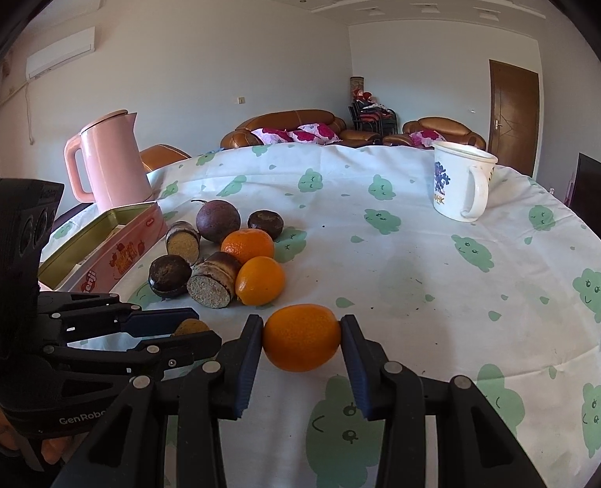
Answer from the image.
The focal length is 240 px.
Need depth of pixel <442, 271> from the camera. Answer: roughly 0.20 meters
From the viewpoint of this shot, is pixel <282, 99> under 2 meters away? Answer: no
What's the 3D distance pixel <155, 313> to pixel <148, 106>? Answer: roughly 2.72 meters
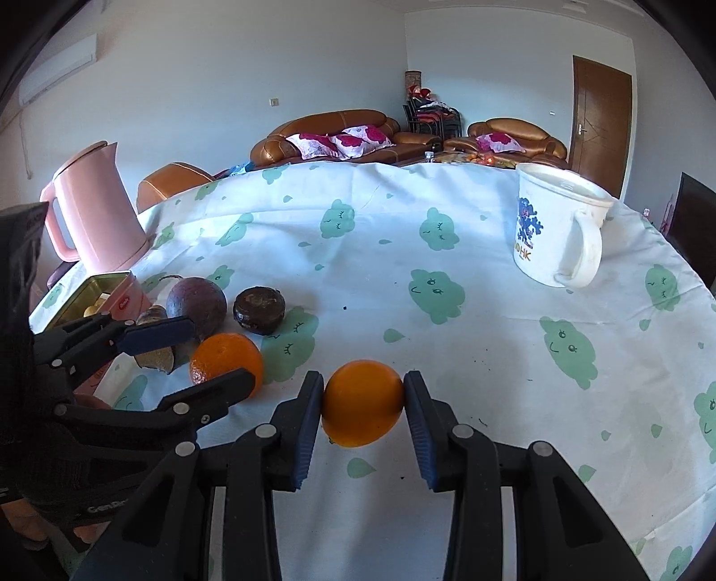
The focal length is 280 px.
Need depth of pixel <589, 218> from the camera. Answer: roughly 0.15 meters
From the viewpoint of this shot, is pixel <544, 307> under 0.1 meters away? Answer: no
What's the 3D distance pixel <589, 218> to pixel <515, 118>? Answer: roughly 4.08 meters
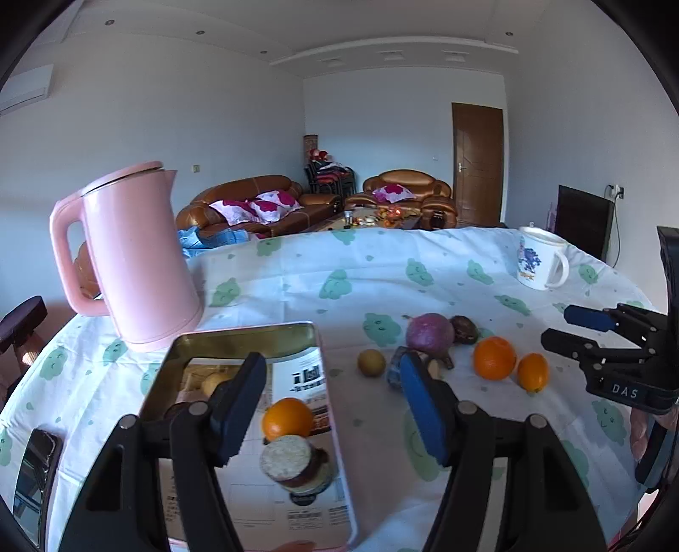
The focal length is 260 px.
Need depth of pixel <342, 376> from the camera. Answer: roughly 0.24 meters
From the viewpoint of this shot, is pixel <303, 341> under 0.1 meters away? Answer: no
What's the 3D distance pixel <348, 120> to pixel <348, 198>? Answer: roughly 1.68 meters
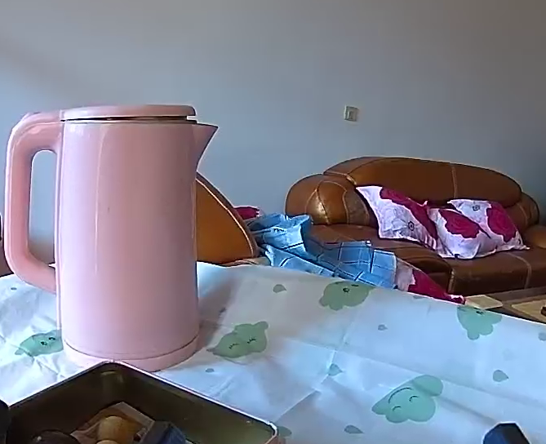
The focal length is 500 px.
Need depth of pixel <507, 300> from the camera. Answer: roughly 1.70 meters
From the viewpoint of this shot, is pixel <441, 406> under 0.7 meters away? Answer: yes
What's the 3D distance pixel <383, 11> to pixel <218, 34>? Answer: roughly 1.14 meters
